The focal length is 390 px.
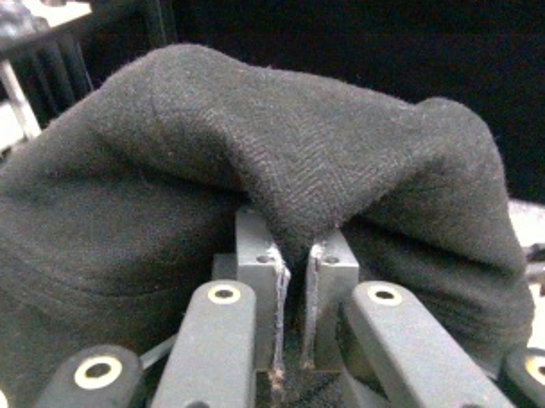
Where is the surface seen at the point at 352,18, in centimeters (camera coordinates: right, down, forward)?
(24.8, -58.4, 124.6)

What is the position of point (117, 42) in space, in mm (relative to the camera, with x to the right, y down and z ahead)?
(-743, -776, 1813)

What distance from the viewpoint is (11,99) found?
5.121 ft

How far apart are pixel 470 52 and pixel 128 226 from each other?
1.311m

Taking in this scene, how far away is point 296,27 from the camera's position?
1337 mm

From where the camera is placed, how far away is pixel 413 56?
1.238 m

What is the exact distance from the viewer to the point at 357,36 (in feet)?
4.170

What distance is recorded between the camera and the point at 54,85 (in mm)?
2066

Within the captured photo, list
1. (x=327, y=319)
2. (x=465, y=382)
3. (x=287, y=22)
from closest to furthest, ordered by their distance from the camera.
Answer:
(x=465, y=382) → (x=327, y=319) → (x=287, y=22)

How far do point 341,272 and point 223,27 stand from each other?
1540mm

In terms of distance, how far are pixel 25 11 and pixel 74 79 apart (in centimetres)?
113.7

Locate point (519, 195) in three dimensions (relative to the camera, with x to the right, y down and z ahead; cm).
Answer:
(83.8, -2.7, 138.1)

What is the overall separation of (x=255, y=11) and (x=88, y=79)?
118.6 cm

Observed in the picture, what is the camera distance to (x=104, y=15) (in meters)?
1.191

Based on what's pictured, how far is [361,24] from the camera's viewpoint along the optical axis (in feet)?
4.089

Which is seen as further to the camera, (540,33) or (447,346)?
(540,33)

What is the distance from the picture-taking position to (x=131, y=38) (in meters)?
1.763

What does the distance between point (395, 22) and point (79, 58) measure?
1.629 m

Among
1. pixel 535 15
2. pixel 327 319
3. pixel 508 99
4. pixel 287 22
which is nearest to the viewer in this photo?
pixel 327 319

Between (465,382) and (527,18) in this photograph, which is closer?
(465,382)

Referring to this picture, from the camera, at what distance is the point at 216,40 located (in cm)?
149.4

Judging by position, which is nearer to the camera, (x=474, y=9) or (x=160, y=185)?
(x=160, y=185)

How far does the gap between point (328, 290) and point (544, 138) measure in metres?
1.422
